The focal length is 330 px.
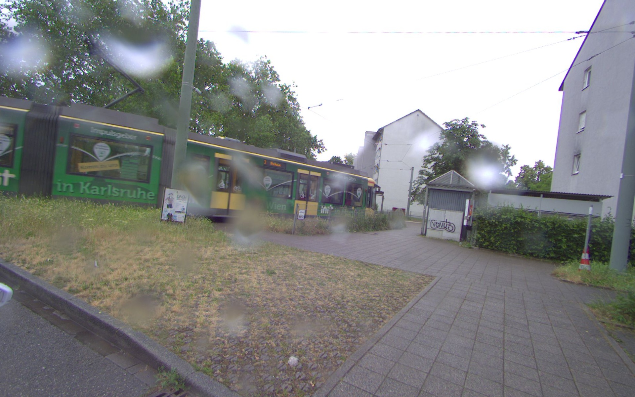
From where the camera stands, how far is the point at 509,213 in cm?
1203

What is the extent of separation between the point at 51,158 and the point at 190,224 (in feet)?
16.1

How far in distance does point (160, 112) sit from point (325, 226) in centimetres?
1415

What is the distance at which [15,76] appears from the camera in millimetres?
26137

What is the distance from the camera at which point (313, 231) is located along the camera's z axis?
12896mm

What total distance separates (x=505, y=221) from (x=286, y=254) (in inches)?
345

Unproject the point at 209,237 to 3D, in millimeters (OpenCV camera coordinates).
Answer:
(-2877, 758, 8581)

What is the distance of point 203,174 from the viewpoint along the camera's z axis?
490 inches

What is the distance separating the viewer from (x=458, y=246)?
42.0 ft

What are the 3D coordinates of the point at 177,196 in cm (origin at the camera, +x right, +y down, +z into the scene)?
(-394, -30, 907)

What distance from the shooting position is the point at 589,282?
7731mm

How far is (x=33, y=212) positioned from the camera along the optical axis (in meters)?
6.81

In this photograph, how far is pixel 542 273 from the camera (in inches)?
349

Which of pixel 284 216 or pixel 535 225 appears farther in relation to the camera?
pixel 284 216

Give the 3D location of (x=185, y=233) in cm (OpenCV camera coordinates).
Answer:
(-341, 65, 831)

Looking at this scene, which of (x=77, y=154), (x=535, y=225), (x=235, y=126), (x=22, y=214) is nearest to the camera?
(x=22, y=214)

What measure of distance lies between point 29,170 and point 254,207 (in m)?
7.40

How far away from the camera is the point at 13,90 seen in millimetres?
27341

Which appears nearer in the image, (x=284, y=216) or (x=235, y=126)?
(x=284, y=216)

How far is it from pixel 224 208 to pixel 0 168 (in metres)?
6.72

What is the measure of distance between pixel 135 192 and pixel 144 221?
3117 millimetres

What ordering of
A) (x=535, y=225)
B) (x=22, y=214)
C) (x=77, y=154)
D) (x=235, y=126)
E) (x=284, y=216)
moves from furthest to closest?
(x=235, y=126)
(x=284, y=216)
(x=535, y=225)
(x=77, y=154)
(x=22, y=214)
